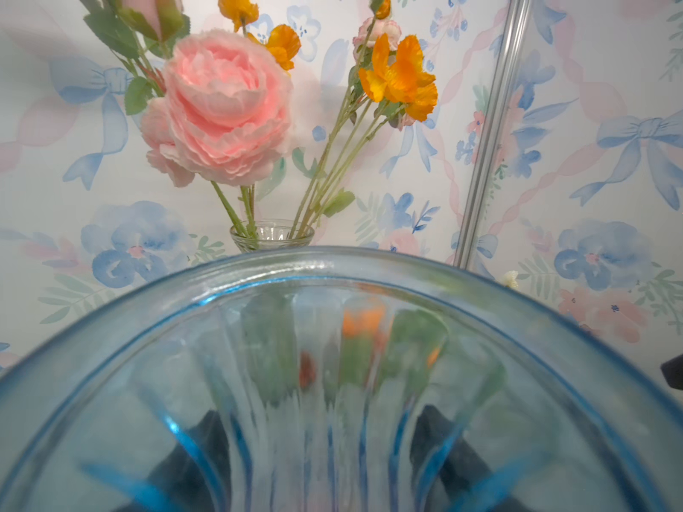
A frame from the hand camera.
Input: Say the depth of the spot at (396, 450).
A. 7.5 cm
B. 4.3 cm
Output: A.
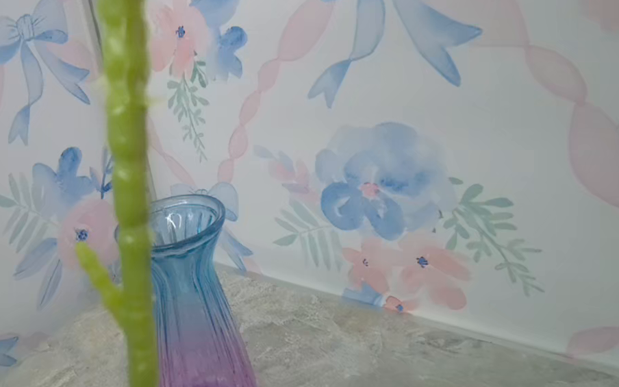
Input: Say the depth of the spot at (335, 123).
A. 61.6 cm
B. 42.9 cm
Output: A.
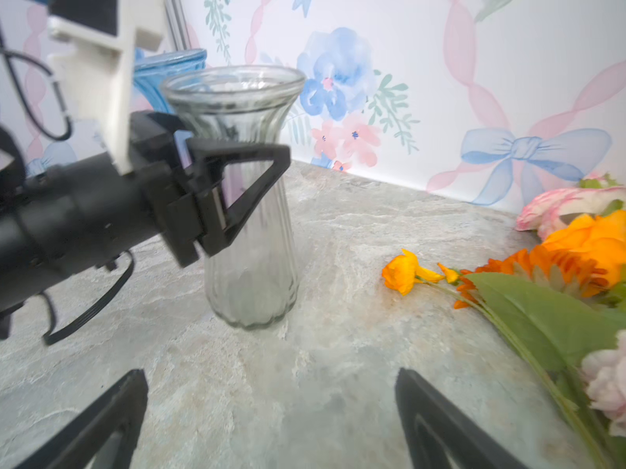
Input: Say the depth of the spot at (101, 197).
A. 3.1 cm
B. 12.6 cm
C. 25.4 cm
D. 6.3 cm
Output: B.
